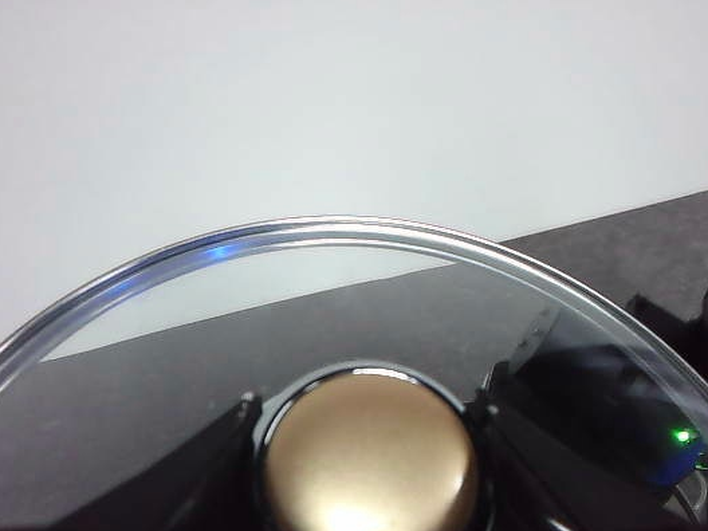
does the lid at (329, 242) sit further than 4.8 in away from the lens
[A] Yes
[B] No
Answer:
A
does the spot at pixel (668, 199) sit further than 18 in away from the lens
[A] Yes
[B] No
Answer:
A
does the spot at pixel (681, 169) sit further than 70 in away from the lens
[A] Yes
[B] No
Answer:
B
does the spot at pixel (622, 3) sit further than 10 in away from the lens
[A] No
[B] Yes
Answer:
B
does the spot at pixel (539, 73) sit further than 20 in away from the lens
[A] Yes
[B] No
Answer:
A
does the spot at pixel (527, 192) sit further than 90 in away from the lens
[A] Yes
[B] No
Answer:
B
